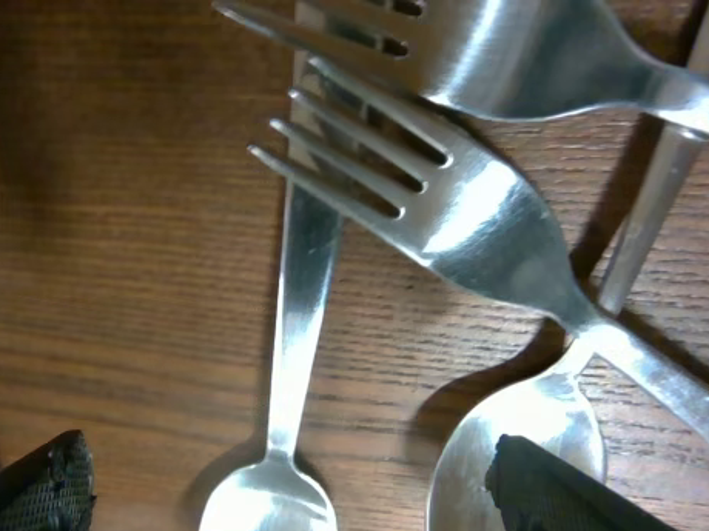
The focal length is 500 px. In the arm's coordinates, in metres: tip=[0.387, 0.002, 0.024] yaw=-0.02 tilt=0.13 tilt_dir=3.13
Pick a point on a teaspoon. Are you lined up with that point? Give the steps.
Teaspoon: at (302, 339)
Where the gripper would land: (306, 362)
Offset right in the image ≈ -0.001 m
Offset up in the image ≈ 0.007 m
Image right, in the arm's axes = (cos(yaw), sin(yaw)) = (cos(-0.02), sin(-0.02)) = (1.000, -0.020)
Image up, in the arm's axes = (-sin(yaw), cos(yaw)) = (0.020, 1.000)
Move = offset right · image right + offset up · image up = -0.001 · (1.000, -0.020) + 0.007 · (0.020, 1.000) = (-0.001, 0.007) m
New position = tip + move = (0.387, 0.002) + (-0.001, 0.007) = (0.386, 0.009) m
Length of the move = √((-0.001)² + 0.007²) = 0.007 m
Lined up (within 0.02 m)? 0.007 < 0.02, so yes
